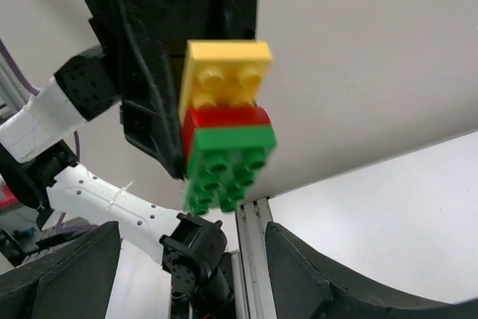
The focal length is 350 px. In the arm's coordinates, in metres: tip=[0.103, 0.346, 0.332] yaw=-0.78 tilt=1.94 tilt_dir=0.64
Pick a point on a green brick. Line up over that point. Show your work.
Green brick: pixel (230, 167)
Going straight down, the gripper lands: below the picture
Gap right in the picture ≈ 0.025 m
Gap up in the picture ≈ 0.008 m
Picture right, in the arm's axes = (cos(yaw), sin(yaw)) = (cos(-0.78), sin(-0.78)) = (0.711, -0.703)
Picture up, in the arm's axes = (-sin(yaw), cos(yaw)) = (0.703, 0.711)
Move = gap right · picture right + gap up · picture up = 0.025 · (0.711, -0.703) + 0.008 · (0.703, 0.711) = (0.023, -0.012) m
New position = tip + move = (0.103, 0.346) + (0.023, -0.012) = (0.126, 0.334) m
Length of the move = √(0.023² + (-0.012)²) = 0.026 m
Lined up before moving (within 0.02 m)? 0.026 ≥ 0.02, so no
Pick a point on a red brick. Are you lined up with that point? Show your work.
Red brick: pixel (225, 119)
Going straight down, the gripper lands: below the picture
Gap right in the picture ≈ 0.030 m
Gap up in the picture ≈ 0.013 m
Picture right, in the arm's axes = (cos(yaw), sin(yaw)) = (cos(-0.78), sin(-0.78)) = (0.711, -0.703)
Picture up, in the arm's axes = (-sin(yaw), cos(yaw)) = (0.703, 0.711)
Move = gap right · picture right + gap up · picture up = 0.030 · (0.711, -0.703) + 0.013 · (0.703, 0.711) = (0.030, -0.012) m
New position = tip + move = (0.103, 0.346) + (0.030, -0.012) = (0.133, 0.334) m
Length of the move = √(0.030² + (-0.012)²) = 0.032 m
Lined up (within 0.02 m)? 0.032 ≥ 0.02, so no
